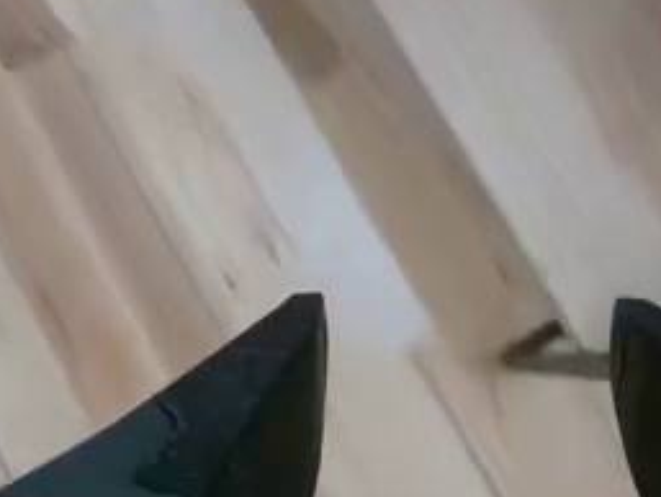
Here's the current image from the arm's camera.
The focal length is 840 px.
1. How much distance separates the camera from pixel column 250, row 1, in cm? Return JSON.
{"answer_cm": 46.5}
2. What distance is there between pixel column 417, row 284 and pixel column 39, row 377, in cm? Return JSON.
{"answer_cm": 19.7}
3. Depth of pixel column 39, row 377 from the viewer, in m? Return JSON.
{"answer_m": 0.436}
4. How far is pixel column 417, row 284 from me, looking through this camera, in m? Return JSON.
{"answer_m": 0.445}
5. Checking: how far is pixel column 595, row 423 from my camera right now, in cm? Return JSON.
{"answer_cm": 43.7}
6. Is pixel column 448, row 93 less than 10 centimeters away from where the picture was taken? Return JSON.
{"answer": false}
